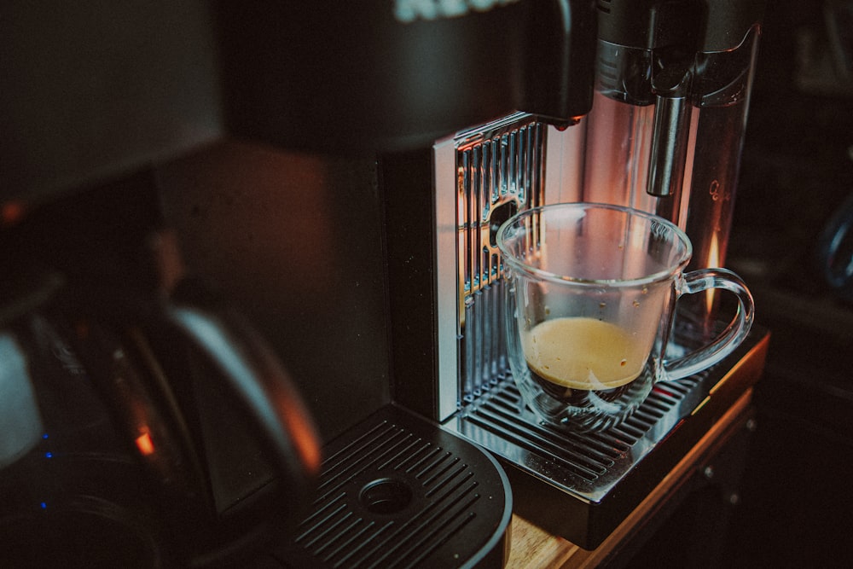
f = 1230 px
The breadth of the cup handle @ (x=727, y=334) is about 36 mm.
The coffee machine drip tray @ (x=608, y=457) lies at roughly 549 mm from the camera.
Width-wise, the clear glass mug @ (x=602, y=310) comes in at 110 mm.
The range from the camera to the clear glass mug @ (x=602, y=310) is 550 mm.
